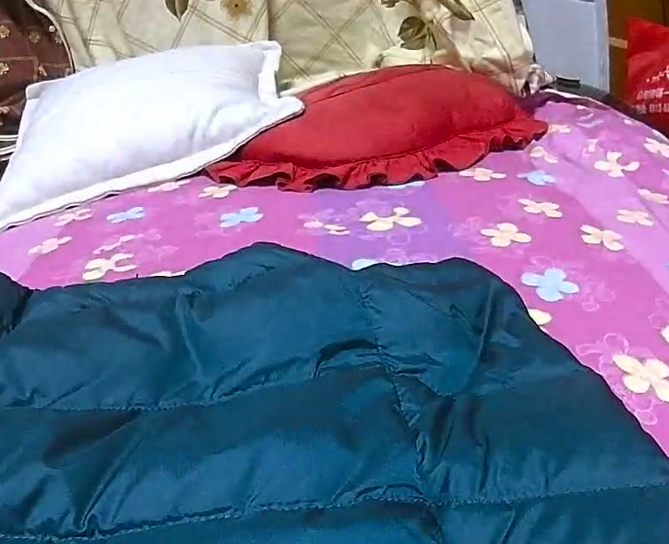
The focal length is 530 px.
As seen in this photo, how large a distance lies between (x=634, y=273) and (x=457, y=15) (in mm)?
519

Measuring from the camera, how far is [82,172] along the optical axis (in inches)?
22.45

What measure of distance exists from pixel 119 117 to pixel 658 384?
620 mm

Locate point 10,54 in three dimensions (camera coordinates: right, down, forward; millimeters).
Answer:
(-502, -412, 733)

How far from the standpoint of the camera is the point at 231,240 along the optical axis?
0.40m

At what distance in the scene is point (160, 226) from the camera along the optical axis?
449 millimetres

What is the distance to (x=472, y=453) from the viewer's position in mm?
134

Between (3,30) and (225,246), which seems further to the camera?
(3,30)

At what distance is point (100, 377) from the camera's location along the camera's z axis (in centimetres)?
16.4

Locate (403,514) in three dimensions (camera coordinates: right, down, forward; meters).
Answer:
(0.018, 0.058, 0.121)

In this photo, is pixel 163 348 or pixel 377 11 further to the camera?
pixel 377 11

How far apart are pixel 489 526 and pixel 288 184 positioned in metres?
0.41

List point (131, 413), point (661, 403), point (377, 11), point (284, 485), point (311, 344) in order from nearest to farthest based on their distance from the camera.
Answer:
point (284, 485)
point (131, 413)
point (311, 344)
point (661, 403)
point (377, 11)

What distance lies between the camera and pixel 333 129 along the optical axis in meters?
0.53

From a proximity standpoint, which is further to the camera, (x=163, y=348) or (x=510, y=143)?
(x=510, y=143)

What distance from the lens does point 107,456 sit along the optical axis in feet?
0.43

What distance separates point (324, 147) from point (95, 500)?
17.41 inches

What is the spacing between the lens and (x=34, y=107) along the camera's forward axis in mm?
731

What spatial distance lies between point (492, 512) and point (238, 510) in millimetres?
66

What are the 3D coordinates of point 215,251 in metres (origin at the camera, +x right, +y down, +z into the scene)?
(-0.086, -0.016, 0.387)

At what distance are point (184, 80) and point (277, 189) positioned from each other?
0.28 meters

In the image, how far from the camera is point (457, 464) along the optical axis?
0.13m

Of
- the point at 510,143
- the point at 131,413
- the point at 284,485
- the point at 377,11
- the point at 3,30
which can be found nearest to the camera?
the point at 284,485
